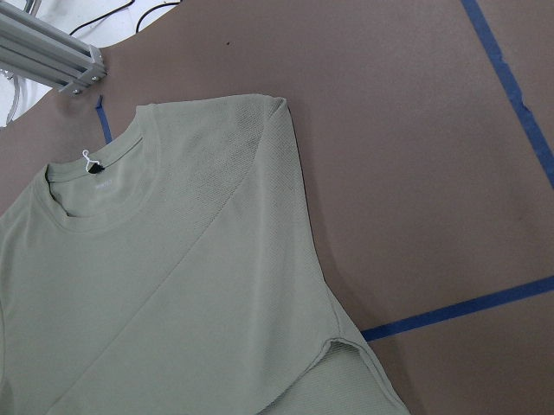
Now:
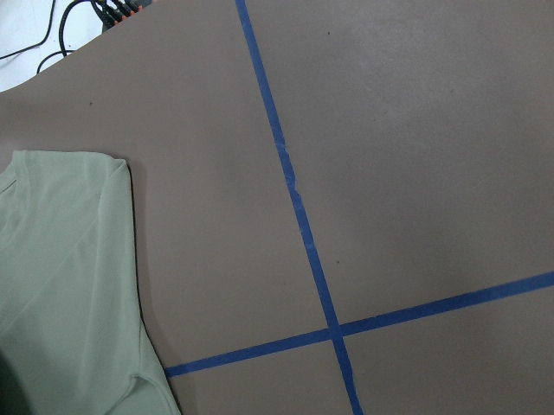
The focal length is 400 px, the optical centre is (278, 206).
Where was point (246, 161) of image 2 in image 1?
[449, 81]
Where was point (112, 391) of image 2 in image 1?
[293, 361]
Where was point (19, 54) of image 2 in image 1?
[104, 19]
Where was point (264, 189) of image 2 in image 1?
[478, 111]
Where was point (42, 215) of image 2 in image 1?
[180, 173]
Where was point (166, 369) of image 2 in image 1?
[363, 332]
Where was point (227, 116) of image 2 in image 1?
[416, 32]
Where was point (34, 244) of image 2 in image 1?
[172, 206]
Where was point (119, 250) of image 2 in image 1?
[286, 201]
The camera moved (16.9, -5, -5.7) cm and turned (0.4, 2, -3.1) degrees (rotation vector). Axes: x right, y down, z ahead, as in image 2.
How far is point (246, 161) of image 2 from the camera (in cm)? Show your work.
Match in image 1: (449, 81)
Lens distortion: small
Without the rotation = (449, 81) rotated by (-0.4, -2, 3.1) degrees = (439, 95)
Disparity in x = 439 - 246 = 193 px
Pixels from centre = 439 - 278 = 161 px
Depth = (focal length * move right - pixels from centre * move ahead) / disparity = (400 * 16.9 - 161 * (-5.7)) / 193 = (6760 - (-917.7)) / 193 = 7677.7 / 193 = 39.8 cm
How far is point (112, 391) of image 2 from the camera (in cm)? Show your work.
Match in image 1: (293, 361)
Lens distortion: small
Without the rotation = (293, 361) rotated by (-0.4, -2, 3.1) degrees = (271, 364)
Disparity in x = 271 - 112 = 159 px
Pixels from centre = 271 - 278 = -7 px
Depth = (focal length * move right - pixels from centre * move ahead) / disparity = (400 * 16.9 - (-7) * (-5.7)) / 159 = (6760 - 39.9) / 159 = 6720.1 / 159 = 42.3 cm
